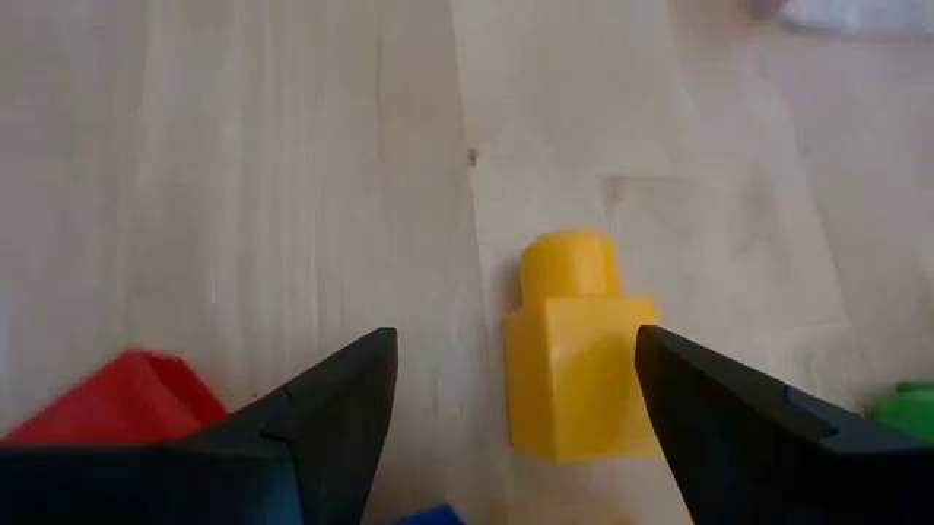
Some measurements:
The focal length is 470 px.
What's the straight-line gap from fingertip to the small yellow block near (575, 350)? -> About 0.015m straight-line.
